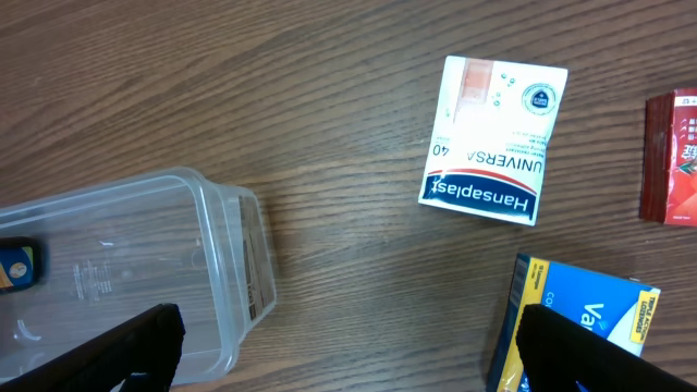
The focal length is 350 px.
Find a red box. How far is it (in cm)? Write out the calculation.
Position in the image: (669, 194)
Opposite edges: (668, 94), (668, 223)
Apparent span = 223 - 94 = 129 px
Real span ≈ 8.5 cm
Depth = focal length · real span / apparent span = 350 · 8.5 / 129 = 23.1 cm
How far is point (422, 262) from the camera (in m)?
0.286
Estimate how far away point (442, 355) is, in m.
0.283
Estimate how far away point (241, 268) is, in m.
0.241
